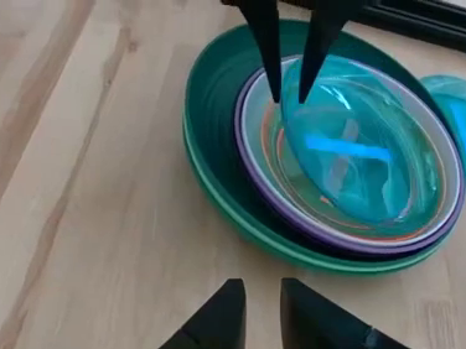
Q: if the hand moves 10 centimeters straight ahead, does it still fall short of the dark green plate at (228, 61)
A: Yes.
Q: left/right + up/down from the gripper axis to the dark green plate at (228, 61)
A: 0.5 centimeters to the left, 6.8 centimeters up.
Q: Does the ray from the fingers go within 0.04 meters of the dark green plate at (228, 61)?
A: No.
